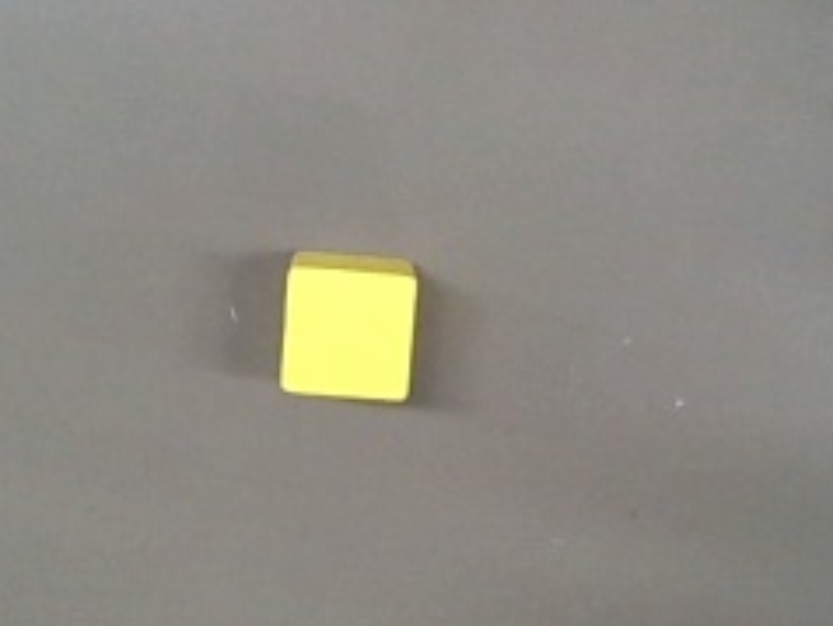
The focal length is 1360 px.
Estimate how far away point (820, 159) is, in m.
0.566
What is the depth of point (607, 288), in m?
0.571
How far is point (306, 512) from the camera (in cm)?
58.1
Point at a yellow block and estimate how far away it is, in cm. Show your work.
Pixel: (351, 309)
Opposite edges: (344, 395), (355, 255)
Apparent span = sqrt((355 - 344)**2 + (395 - 255)**2) = 140 px
Physical span ~ 5.4 cm
Distance from the camera = focal length * physical span / apparent span = 1360 * 5.4 / 140 = 52.5 cm
